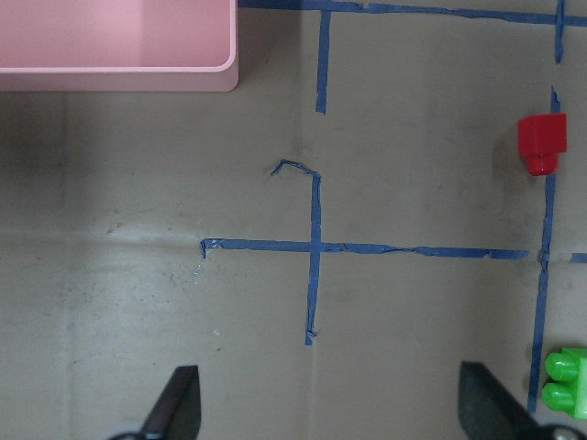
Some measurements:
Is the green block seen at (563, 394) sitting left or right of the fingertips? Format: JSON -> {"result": "right"}
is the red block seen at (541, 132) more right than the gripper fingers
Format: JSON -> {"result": true}
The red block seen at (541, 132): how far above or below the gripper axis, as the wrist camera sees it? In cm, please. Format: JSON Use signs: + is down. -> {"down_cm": -11.3}
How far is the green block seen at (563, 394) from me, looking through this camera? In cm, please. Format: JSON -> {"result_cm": 42.3}
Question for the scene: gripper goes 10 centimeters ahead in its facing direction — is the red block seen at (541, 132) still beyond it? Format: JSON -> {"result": true}
